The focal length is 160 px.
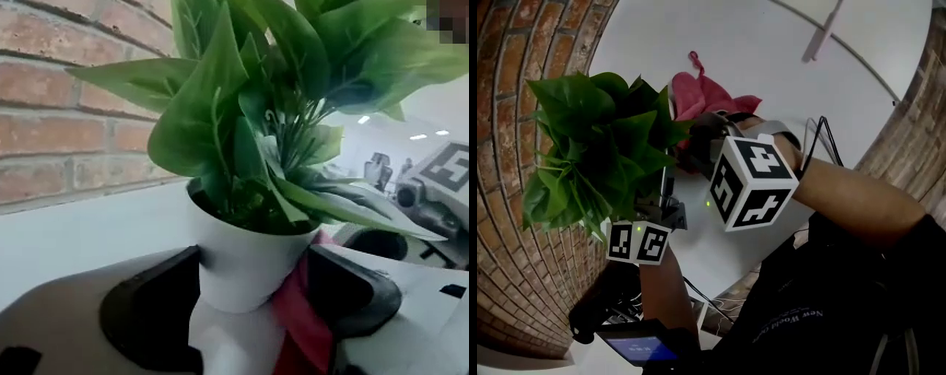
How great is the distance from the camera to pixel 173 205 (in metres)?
0.298

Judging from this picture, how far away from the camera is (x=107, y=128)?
21.8 cm

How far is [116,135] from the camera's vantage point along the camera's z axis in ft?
0.775

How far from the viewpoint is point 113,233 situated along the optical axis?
0.194m

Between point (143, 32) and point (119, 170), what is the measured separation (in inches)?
9.34

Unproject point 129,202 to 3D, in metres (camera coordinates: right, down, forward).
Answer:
(-0.179, 0.029, 0.264)

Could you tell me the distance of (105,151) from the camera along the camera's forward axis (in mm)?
230

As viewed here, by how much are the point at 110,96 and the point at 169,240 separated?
228mm

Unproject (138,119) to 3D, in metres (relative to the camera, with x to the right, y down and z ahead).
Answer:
(-0.171, -0.114, 0.257)

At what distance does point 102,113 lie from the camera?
20.2 centimetres

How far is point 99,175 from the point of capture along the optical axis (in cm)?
23.5

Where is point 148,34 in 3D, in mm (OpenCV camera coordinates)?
(-150, -247, 194)

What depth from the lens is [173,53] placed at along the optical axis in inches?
9.76

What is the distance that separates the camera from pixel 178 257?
76 mm
